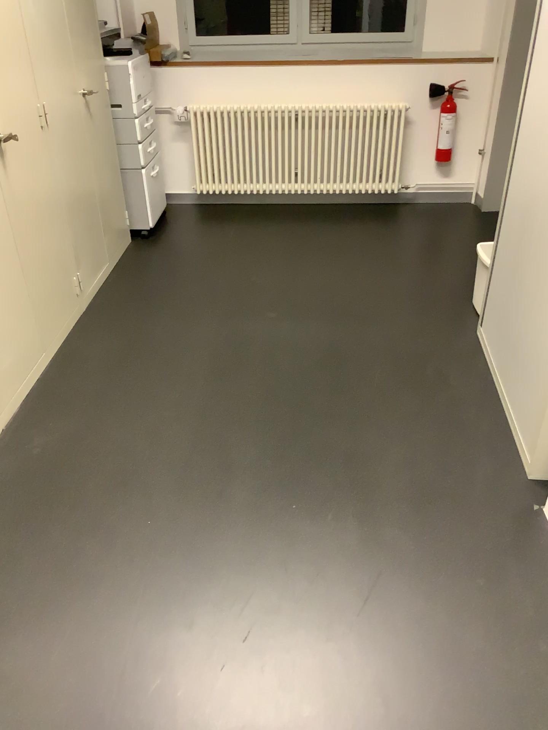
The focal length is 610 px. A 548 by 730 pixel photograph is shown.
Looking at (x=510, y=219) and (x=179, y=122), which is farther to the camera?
(x=179, y=122)

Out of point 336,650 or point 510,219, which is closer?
point 336,650

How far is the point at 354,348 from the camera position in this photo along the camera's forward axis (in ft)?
9.08

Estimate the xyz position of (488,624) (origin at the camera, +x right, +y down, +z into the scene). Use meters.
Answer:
(0.56, 0.70, 1.58)

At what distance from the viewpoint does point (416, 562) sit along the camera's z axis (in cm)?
175

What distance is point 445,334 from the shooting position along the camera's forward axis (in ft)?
9.36

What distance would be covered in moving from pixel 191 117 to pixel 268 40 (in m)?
1.05

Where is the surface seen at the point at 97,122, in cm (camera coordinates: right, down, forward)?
(-97, -129, 333)

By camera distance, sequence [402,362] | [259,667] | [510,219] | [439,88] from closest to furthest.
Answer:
[259,667]
[510,219]
[402,362]
[439,88]

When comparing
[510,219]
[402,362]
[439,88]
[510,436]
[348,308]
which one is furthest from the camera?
[439,88]

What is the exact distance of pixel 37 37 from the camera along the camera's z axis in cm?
250

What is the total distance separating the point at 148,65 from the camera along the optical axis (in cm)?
387

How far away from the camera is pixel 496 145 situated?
101 inches

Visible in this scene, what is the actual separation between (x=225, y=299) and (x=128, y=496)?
1454 mm

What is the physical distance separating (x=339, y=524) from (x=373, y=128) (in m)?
3.15

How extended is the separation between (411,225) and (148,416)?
2.53 metres

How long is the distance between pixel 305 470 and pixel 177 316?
1281 mm

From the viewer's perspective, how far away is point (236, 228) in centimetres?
412

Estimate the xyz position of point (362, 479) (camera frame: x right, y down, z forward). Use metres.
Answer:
(0.30, 0.41, 2.05)

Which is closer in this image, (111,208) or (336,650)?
(336,650)

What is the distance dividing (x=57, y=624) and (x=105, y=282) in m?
2.17

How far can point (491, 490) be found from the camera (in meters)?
1.98

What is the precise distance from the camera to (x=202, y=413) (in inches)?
93.4
